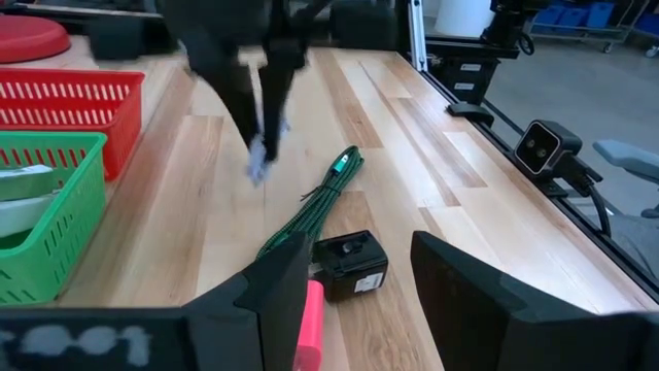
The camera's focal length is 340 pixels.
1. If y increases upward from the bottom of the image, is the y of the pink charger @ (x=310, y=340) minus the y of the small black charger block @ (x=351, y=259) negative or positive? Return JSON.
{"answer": "negative"}
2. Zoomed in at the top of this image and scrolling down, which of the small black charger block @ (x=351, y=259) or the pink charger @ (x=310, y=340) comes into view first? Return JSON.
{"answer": "the small black charger block"}
